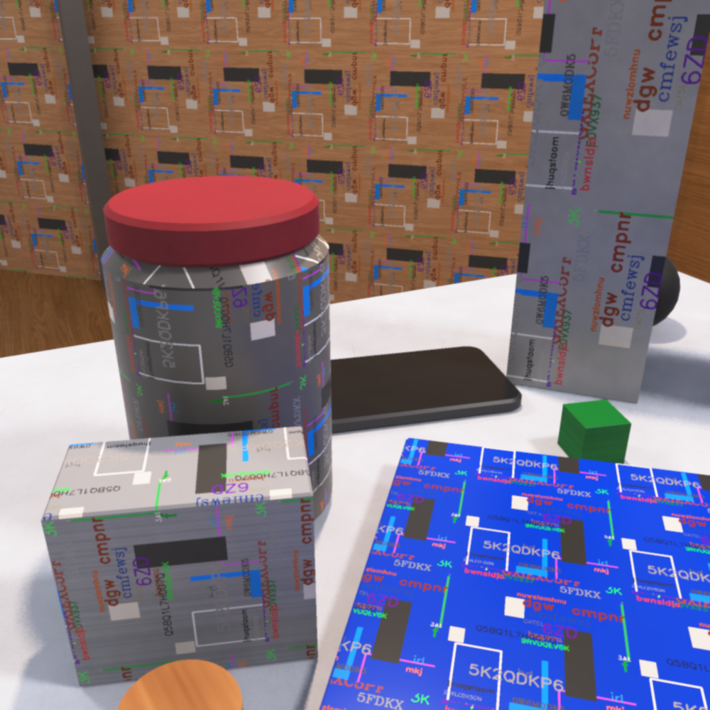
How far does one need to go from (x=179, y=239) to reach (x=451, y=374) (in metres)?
0.22

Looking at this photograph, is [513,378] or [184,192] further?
[513,378]

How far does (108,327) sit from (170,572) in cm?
278.7

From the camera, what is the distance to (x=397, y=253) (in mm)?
2875

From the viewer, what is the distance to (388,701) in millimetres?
208

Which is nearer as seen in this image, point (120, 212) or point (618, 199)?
point (120, 212)

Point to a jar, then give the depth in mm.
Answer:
(222,311), 238 mm

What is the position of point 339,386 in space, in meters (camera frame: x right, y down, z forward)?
(-0.009, 0.018, 0.400)

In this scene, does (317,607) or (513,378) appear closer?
(317,607)

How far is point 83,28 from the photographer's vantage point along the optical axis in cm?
275.8

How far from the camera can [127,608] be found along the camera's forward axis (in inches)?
8.68

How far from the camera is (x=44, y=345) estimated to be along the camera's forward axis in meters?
2.69

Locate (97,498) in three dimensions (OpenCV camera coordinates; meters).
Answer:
(-0.075, 0.042, 0.211)

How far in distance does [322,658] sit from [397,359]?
21.6 cm

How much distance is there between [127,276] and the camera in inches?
9.51

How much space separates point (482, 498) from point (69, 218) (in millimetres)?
3309

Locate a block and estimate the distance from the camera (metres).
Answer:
[593, 432], 0.333 metres

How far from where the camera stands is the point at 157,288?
0.775ft

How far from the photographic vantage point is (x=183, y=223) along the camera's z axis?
230 millimetres
